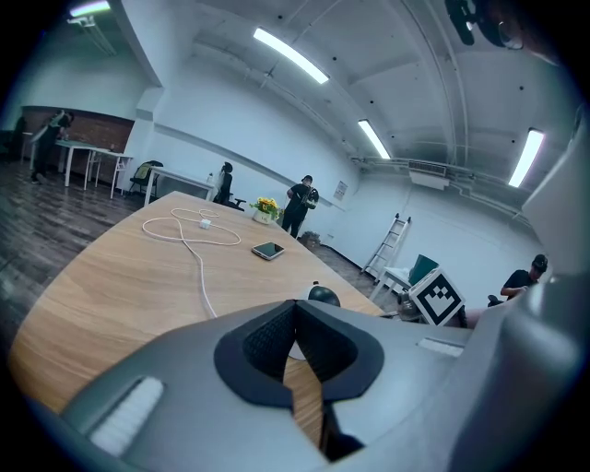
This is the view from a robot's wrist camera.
real distance the spot at pixel 349,131 to the spot at pixel 329,204 ... 2.14 m
nearer of the spot at pixel 317,264 and the spot at pixel 349,131 ... The spot at pixel 317,264
farther from viewpoint the spot at pixel 329,204 vs the spot at pixel 202,143 ... The spot at pixel 329,204
nearest pick (the spot at pixel 192,152, the spot at pixel 337,200) ... The spot at pixel 192,152
the spot at pixel 209,171 distance to camera ... 2.47 m
3D distance between the spot at pixel 209,171 and the spot at pixel 202,143 ... 0.58 m
